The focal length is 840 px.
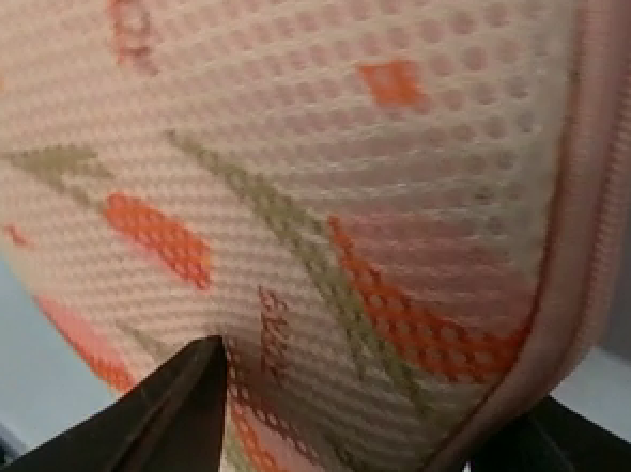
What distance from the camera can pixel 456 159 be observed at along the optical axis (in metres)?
0.09

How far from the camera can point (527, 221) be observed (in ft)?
0.30

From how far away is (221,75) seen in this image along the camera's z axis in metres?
0.11

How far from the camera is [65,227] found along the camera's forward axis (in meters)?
0.15

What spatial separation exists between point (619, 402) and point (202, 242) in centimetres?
8.3

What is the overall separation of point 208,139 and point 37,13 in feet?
0.11

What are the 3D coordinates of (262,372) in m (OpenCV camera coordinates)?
(-0.008, 0.022, 0.134)

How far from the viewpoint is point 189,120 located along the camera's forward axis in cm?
11.5

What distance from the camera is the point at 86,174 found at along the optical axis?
13.6cm

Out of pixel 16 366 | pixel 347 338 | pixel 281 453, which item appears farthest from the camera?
pixel 16 366

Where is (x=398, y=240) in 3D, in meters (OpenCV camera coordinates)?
(0.010, 0.000, 0.103)

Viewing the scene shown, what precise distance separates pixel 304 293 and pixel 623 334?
0.205 feet

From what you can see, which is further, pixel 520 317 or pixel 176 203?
pixel 176 203

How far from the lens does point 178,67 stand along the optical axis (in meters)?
0.11

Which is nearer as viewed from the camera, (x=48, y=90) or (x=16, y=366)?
(x=48, y=90)

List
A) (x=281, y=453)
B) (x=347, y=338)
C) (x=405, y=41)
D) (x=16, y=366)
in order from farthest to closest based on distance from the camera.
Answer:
(x=16, y=366) > (x=281, y=453) > (x=347, y=338) > (x=405, y=41)

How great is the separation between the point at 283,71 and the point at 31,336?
0.28 meters

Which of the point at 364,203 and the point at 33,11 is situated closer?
the point at 364,203

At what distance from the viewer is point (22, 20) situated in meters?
0.13

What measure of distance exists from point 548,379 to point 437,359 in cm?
1.4

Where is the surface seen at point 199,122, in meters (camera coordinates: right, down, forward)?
(-0.016, -0.015, 0.115)

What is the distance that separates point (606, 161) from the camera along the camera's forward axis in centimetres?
9.0

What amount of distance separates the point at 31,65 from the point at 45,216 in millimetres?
31
